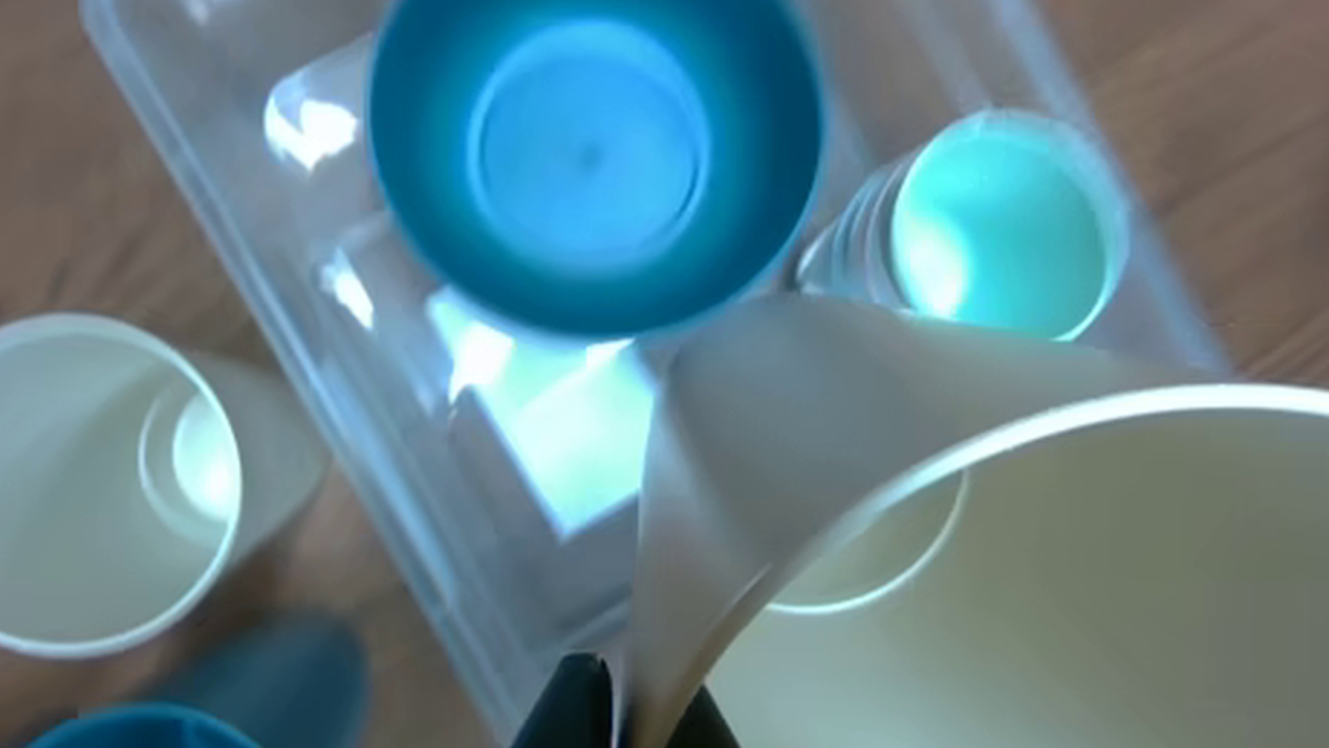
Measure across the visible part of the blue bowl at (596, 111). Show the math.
True size ≈ 16.7 cm
Edge pixels: (371, 114), (821, 114)
Apparent size = 821 − 371 = 450 px
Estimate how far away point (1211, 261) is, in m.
0.47
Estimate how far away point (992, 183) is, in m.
0.34
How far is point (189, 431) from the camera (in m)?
0.41
